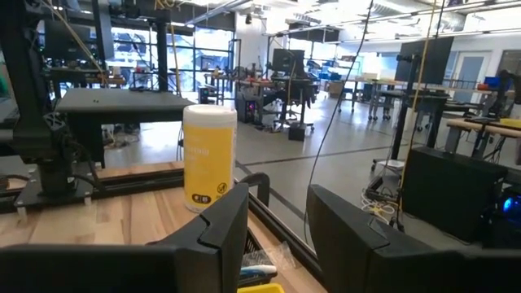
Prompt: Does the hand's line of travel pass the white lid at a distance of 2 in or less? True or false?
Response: False

